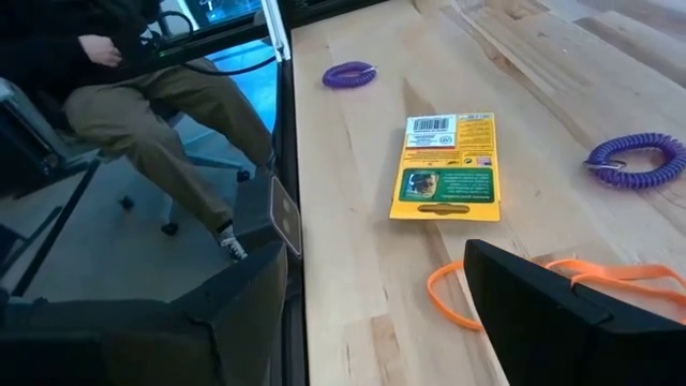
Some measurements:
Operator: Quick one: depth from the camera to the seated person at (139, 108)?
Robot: It's 103.5 centimeters away.
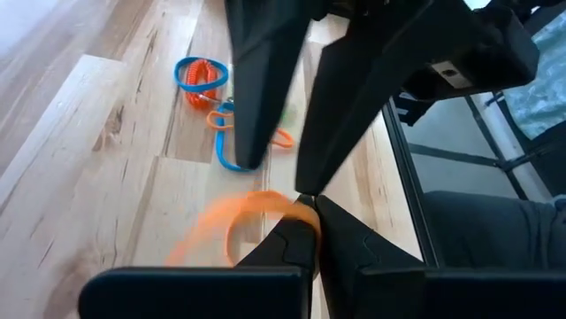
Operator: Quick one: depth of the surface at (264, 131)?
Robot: It's 8.1 centimeters away.
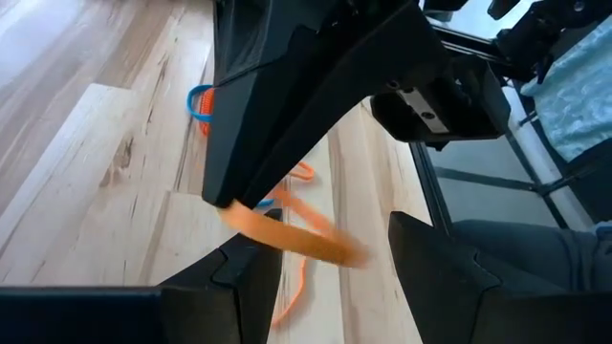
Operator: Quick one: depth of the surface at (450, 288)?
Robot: It's 6.8 centimeters away.
